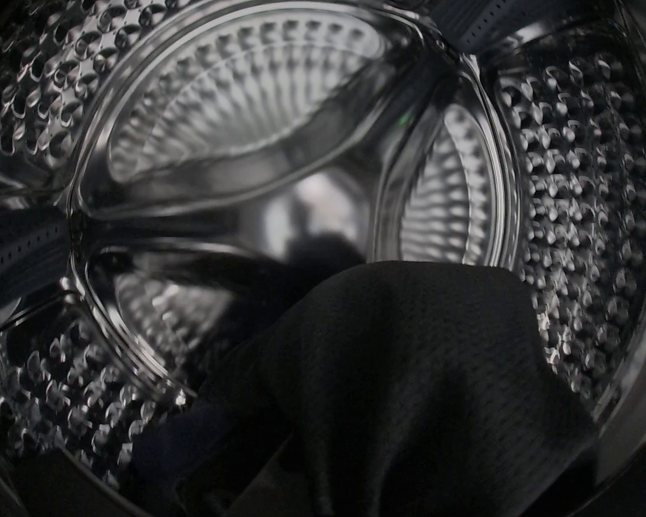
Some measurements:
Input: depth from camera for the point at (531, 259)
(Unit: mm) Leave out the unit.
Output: 193
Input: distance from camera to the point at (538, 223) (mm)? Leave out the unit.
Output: 180
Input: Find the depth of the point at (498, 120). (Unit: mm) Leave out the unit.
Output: 180
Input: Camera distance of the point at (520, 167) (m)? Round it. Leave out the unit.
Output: 0.18
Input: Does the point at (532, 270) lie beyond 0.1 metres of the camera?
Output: yes
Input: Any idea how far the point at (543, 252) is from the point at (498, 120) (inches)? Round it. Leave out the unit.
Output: 7
